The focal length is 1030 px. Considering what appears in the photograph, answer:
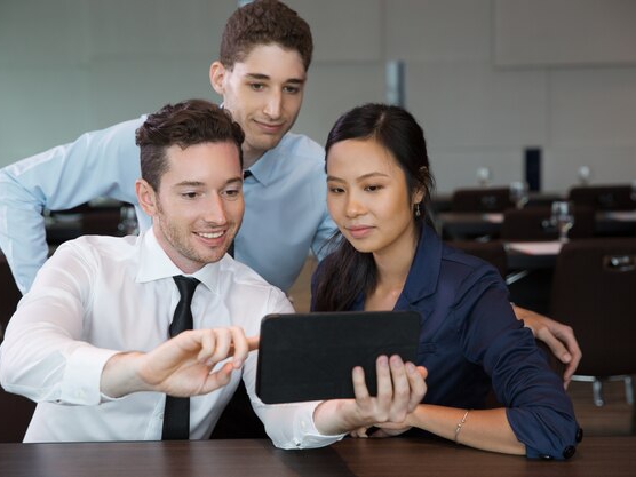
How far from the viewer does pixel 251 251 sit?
2780 mm

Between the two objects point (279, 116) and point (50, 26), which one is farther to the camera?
point (50, 26)

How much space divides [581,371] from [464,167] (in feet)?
18.5

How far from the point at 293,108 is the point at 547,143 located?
7119 mm

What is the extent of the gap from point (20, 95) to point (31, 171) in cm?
660

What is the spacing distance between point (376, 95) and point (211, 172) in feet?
23.8

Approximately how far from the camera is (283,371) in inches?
59.3

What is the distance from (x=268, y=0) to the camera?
8.57 ft

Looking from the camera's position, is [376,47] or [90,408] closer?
[90,408]

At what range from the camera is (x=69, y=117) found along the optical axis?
356 inches

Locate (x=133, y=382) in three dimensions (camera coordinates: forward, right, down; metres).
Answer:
(1.62, -0.29, 0.23)

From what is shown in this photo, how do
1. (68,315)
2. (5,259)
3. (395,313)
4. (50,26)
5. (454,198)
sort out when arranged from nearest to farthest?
1. (395,313)
2. (68,315)
3. (5,259)
4. (454,198)
5. (50,26)

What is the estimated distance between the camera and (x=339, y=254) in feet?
7.86

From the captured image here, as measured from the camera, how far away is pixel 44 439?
206 centimetres

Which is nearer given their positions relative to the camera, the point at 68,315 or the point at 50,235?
the point at 68,315

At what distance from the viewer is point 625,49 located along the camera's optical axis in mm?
9186

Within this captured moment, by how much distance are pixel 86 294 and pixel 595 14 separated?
25.8ft

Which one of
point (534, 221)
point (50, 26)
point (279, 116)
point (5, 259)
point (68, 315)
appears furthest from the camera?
point (50, 26)

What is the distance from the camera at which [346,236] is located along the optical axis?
2217mm

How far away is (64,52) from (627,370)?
6518 mm

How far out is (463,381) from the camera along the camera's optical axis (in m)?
2.17

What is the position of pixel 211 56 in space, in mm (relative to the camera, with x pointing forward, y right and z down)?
(9024, -940, -1599)

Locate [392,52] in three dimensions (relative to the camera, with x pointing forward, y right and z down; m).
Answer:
(9.14, 0.67, -1.66)
